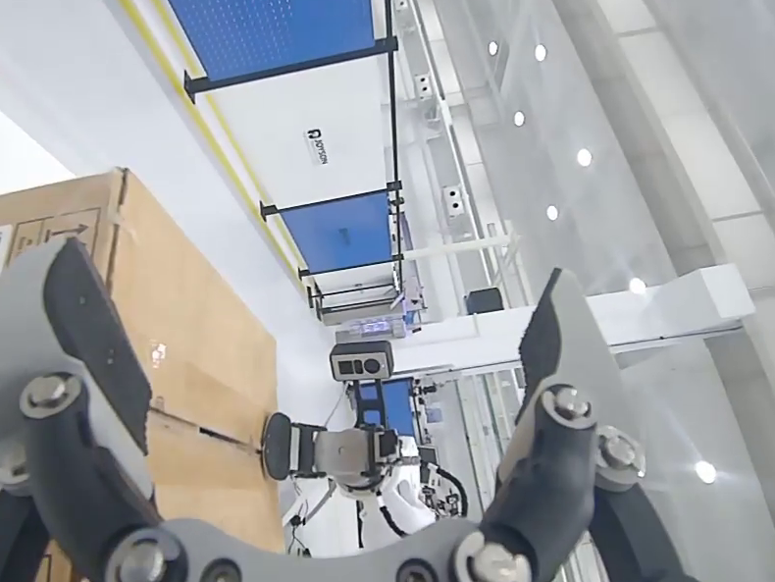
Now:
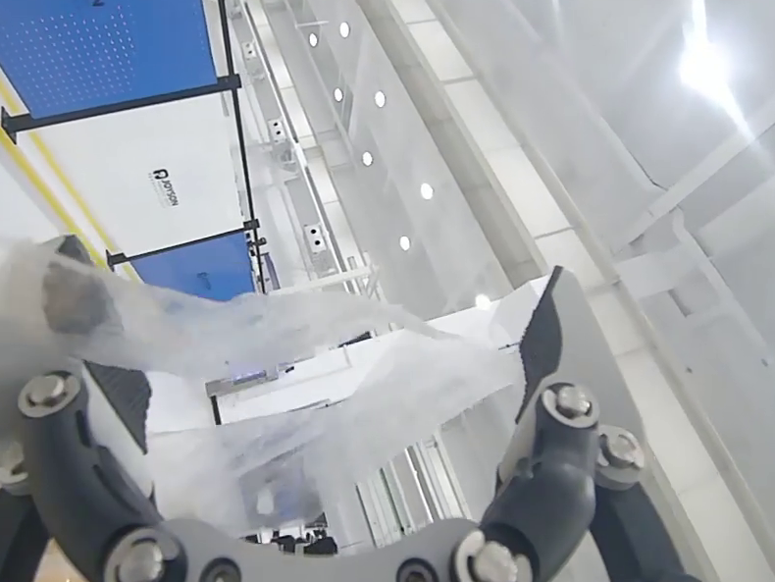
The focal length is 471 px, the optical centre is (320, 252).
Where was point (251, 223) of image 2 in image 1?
[394, 184]
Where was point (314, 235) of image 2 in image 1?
[452, 197]
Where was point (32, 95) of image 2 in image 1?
[210, 60]
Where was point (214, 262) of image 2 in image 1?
[355, 219]
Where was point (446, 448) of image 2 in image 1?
hidden
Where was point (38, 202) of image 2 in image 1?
[211, 158]
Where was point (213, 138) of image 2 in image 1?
[365, 99]
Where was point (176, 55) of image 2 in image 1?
[337, 18]
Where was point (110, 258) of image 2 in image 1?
[263, 209]
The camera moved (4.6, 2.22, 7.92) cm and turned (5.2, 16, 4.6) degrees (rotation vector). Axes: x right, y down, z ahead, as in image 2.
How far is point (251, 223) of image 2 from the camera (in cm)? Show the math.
Match in image 1: (394, 184)
Lens distortion: small
Without the rotation = (394, 184) rotated by (-5.2, -16, -4.6) degrees = (258, 227)
Disparity in x = 258 - 251 = 7 px, too small to triangulate
Depth by eye ≈ 351.9 cm
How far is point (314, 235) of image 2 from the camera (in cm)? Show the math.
Match in image 1: (452, 197)
Lens distortion: small
Without the rotation = (452, 197) rotated by (-5.2, -16, -4.6) degrees = (314, 237)
Disparity in y = 237 - 235 = 2 px, too small to triangulate
Depth by eye ≈ 736.9 cm
